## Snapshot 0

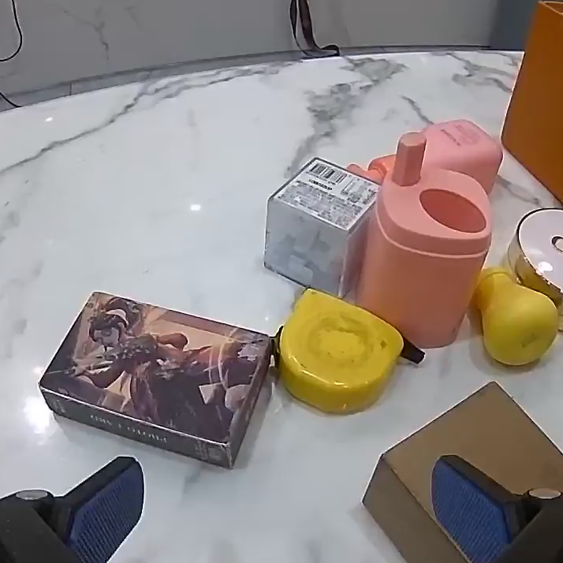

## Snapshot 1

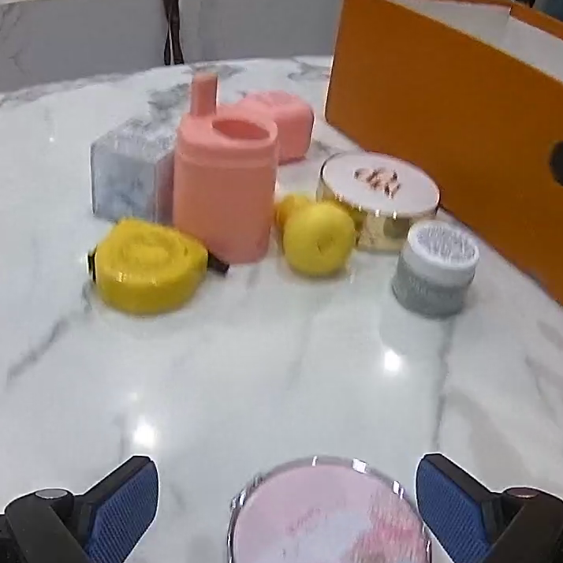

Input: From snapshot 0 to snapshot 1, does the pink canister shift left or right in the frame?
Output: left
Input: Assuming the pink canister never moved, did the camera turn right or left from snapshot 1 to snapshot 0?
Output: left
